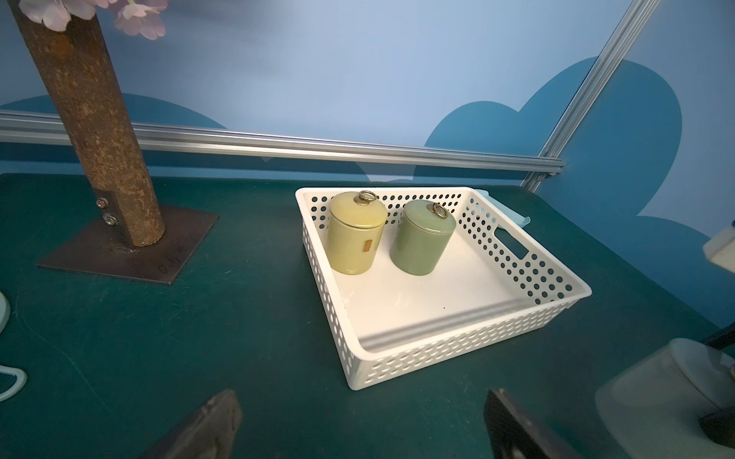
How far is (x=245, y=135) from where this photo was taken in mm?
448

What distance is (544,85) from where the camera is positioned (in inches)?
24.44

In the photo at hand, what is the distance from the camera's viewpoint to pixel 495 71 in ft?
1.842

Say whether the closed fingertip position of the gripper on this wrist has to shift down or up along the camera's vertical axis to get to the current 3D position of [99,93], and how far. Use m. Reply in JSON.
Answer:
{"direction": "up", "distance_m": 0.179}

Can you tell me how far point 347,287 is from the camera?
34.6 cm

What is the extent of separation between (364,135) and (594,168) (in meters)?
0.611

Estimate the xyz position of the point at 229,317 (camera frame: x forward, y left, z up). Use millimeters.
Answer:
(288, 149, -72)

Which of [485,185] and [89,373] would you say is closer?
[89,373]

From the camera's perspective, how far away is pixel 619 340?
1.264ft

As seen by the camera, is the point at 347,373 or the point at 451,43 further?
the point at 451,43

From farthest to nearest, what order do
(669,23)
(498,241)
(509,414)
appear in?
(669,23) > (498,241) > (509,414)

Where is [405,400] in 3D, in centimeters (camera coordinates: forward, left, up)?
(26.3, -4.5, -14.5)

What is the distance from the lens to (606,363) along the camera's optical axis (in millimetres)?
349

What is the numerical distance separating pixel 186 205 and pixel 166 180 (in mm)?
80

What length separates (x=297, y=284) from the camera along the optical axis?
338mm

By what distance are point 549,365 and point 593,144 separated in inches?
24.98

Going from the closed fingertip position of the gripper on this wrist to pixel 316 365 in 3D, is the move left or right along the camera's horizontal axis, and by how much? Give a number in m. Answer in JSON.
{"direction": "left", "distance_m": 0.048}

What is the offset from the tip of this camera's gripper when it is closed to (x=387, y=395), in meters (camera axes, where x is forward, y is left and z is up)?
(0.168, -0.025, -0.089)

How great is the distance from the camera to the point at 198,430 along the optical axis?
0.072 m

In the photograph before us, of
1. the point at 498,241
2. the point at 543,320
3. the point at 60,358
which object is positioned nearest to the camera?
the point at 60,358

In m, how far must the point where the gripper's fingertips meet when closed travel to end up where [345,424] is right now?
0.175

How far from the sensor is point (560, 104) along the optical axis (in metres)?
0.673

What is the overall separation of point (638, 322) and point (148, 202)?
0.742 m

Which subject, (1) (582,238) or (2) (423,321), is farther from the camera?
(1) (582,238)

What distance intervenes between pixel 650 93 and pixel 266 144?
83.1 centimetres

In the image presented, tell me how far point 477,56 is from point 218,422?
2.216 feet

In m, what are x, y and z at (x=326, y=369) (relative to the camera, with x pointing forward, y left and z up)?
(0.268, 0.037, -0.118)
